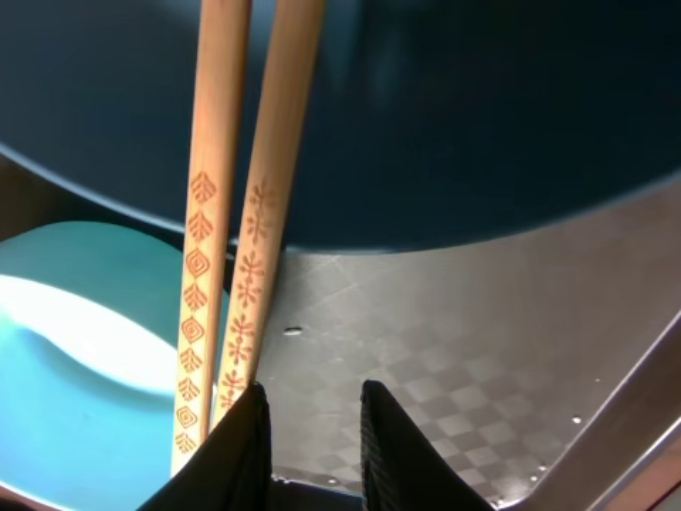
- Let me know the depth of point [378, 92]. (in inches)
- Estimated at 4.4 in.
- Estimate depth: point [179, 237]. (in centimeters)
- Around 14.5 cm.
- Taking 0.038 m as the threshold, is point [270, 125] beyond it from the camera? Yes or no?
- yes
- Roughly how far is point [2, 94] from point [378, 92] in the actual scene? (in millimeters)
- 79 mm
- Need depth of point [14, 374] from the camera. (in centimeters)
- That's 17.0 cm.
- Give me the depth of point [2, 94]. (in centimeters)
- Maybe 8.3 cm.
